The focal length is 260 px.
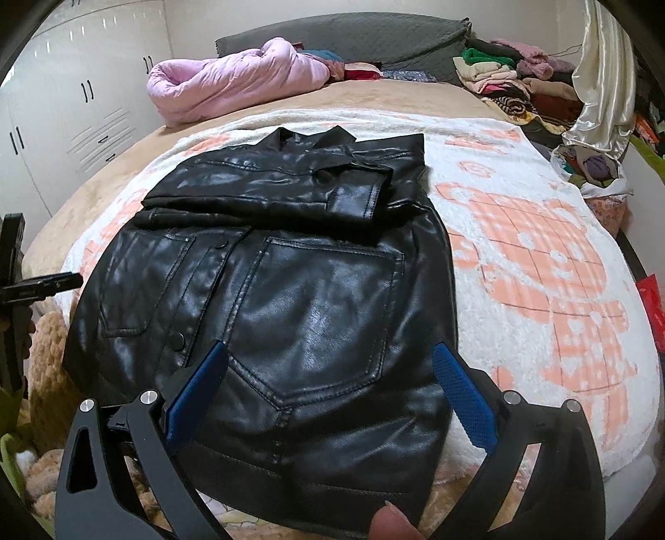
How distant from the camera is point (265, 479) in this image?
0.123m

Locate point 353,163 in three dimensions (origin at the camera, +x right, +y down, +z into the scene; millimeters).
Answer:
(26, -127, 274)

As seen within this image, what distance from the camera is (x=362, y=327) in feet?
0.606

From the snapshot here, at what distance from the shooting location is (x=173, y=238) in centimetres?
26.9

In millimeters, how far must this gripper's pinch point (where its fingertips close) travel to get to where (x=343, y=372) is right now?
48

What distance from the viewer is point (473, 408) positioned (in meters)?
0.069

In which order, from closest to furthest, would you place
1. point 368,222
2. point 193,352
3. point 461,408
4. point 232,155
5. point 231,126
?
point 461,408
point 193,352
point 368,222
point 232,155
point 231,126

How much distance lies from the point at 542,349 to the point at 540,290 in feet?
0.219

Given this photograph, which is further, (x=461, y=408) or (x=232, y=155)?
(x=232, y=155)

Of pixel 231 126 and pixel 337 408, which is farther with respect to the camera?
pixel 231 126

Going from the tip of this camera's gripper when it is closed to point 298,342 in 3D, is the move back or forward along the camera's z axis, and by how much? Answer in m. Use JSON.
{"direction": "forward", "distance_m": 0.055}

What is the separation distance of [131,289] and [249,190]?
7.47 inches

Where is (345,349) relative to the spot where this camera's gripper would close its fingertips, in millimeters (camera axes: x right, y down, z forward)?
(9, 18, 46)

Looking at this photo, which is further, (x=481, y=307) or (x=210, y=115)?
(x=210, y=115)

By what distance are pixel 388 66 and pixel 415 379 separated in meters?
2.123

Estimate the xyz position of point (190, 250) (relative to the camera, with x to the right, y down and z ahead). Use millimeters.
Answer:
(-158, -25, 254)

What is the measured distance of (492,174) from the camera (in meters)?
0.346

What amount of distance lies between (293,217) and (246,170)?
0.149m

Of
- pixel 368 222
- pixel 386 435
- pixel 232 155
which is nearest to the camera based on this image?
pixel 386 435

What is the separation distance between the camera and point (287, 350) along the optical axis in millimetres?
181

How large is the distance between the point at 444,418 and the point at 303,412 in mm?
94

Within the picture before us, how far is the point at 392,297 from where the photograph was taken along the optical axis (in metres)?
0.198

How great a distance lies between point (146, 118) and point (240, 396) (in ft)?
9.559

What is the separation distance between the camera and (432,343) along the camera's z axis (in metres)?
0.160

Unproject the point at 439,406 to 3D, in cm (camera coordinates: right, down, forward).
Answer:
(7.1, 8.7, 13.9)

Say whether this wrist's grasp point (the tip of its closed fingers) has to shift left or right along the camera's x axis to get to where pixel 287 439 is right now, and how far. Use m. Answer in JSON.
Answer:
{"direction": "left", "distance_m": 0.030}

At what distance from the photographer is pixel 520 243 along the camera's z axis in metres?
0.232
